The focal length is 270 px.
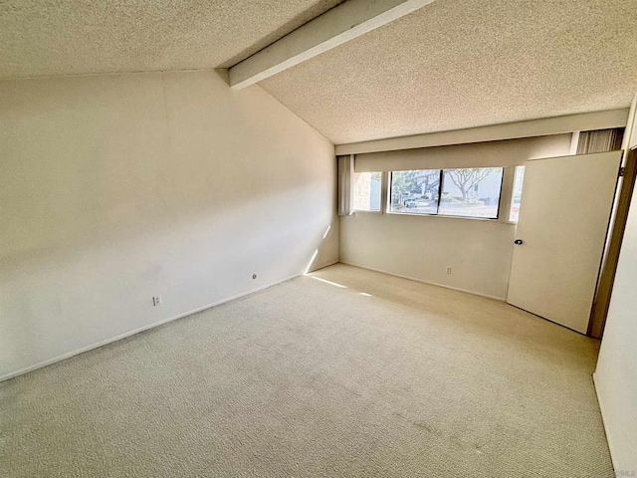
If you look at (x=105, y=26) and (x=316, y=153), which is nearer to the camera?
(x=105, y=26)

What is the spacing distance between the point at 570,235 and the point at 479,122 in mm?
1604

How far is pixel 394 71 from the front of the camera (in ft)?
8.77

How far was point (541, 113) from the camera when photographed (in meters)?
2.89

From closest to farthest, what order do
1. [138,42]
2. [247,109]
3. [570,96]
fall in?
[138,42]
[570,96]
[247,109]

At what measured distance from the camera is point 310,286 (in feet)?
14.0

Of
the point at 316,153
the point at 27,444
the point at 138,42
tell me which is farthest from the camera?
the point at 316,153

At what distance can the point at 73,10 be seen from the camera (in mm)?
1488

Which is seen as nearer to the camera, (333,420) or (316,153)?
(333,420)

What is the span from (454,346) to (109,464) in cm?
273

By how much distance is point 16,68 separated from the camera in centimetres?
196

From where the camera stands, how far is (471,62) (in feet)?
7.70

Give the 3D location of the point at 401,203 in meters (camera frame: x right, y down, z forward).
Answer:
(1.43, -0.61, 4.70)

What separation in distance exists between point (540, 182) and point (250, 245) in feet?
11.9

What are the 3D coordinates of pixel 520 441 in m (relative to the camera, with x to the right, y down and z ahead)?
(1.22, 1.22, 1.65)

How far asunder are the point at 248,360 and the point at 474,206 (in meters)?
3.55

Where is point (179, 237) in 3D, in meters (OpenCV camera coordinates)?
(-1.60, -0.02, 3.15)

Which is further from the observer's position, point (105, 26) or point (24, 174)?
point (24, 174)

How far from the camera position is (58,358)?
2.49m

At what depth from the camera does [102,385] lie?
7.13 ft

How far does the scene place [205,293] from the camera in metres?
3.47

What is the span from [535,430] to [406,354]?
99cm

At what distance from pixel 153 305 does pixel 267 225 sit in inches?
68.6
